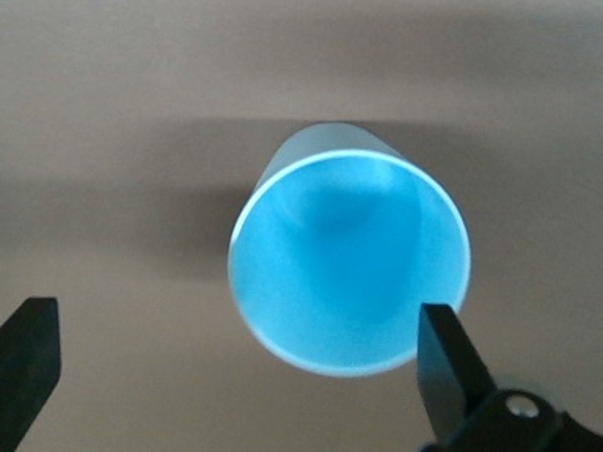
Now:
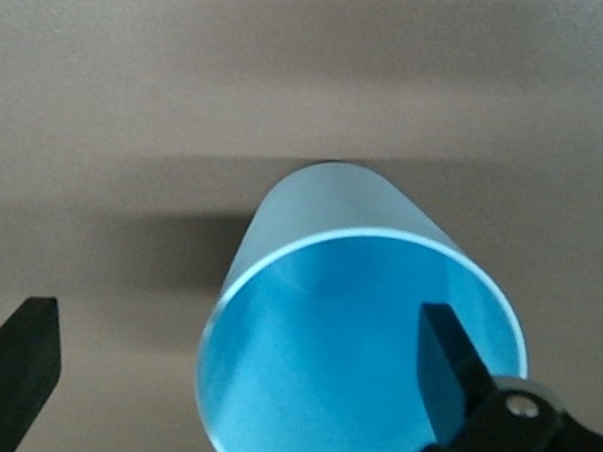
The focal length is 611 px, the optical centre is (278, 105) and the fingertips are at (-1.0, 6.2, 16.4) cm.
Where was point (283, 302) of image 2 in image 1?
[294, 235]
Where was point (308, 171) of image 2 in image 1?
[313, 130]
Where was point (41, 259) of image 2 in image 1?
[93, 210]
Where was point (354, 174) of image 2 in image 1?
[351, 132]
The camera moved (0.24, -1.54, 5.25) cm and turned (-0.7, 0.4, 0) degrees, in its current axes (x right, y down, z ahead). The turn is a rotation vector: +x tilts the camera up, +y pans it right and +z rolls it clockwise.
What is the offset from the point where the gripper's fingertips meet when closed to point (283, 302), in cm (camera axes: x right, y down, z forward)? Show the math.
In image 1: (294, 235)
Lens distortion: small
Without the rotation = (294, 235) rotated by (0.7, -0.4, 0) degrees = (290, 227)
Shift in y = 227 − 302 = -75 px
Pixels from centre = 227 − 105 = 122 px
Depth = (focal length × move down − pixels from centre × move ahead) / shift = (611 × (-1.54) − 122 × 5.25) / (-75) = (-940.94 − 640.5) / (-75) = -1581.44 / (-75) = 21.1 cm
Right of the camera = (x − centre x) × depth / focal length = (283 − 278) × 21.1 / 611 = 0.2 cm
Down from the camera = (y − centre y) × depth / focal length = (302 − 105) × 21.1 / 611 = 6.8 cm
Offset = (right, down, depth) − fingertips = (0.2, 6.8, 21.1) − (-1.0, 6.2, 16.4) = (1.2, 0.6, 4.7) cm
Between the fingers? no
